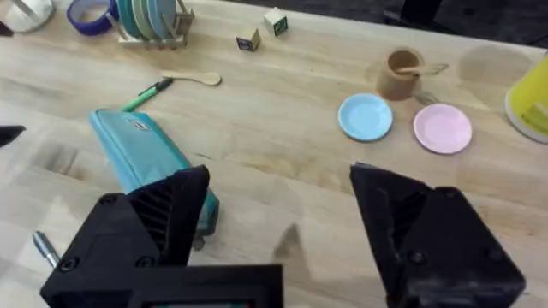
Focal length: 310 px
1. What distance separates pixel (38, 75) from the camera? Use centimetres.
59.2 centimetres.
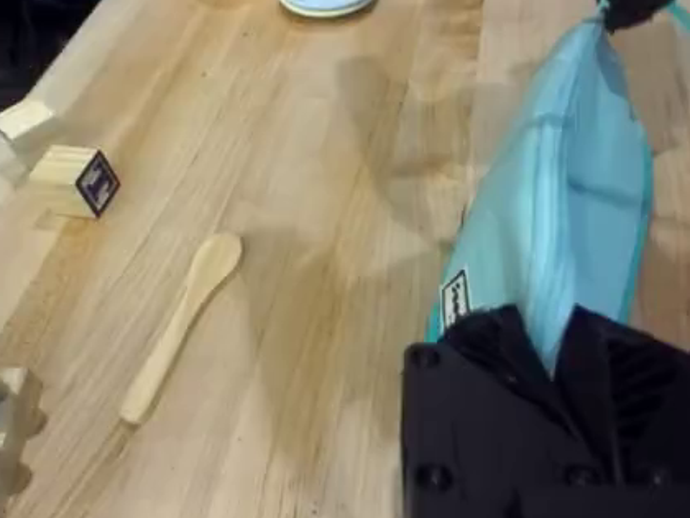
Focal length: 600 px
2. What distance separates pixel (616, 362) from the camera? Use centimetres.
15.6 centimetres.
